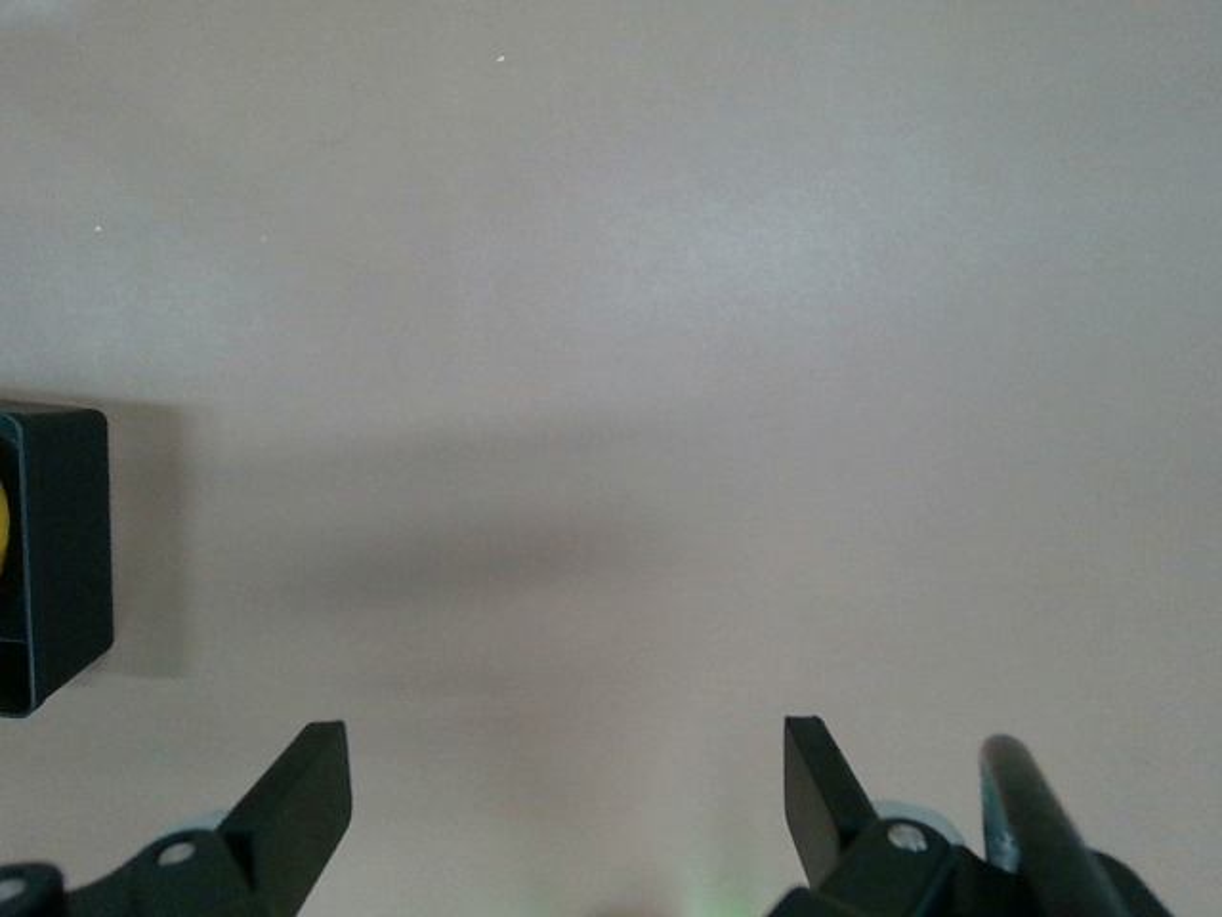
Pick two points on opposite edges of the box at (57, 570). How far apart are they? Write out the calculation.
Physical span ~ 23.3 cm
Opposite edges: (57, 405), (57, 690)
Span in the image = 690 - 405 = 285 px
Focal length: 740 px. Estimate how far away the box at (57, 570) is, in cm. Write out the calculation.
Distance = focal length * physical span / span in the image = 740 * 23.3 / 285 = 60.5 cm
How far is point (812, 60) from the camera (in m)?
0.57
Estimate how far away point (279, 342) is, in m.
0.62
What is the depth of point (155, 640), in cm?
67.4
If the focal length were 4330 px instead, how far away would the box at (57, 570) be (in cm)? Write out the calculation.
Distance = focal length * physical span / span in the image = 4330 * 23.3 / 285 = 354.0 cm
